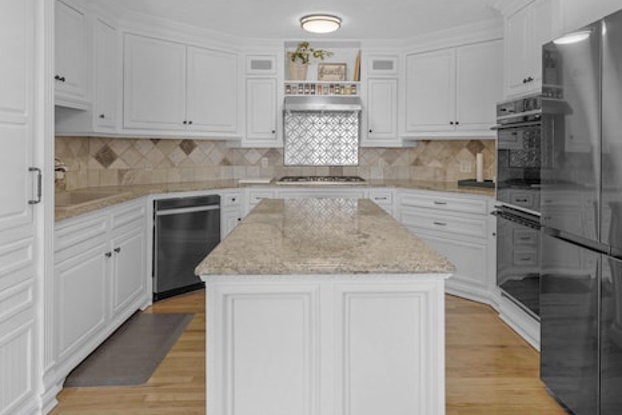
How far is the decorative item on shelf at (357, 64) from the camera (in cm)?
460.7
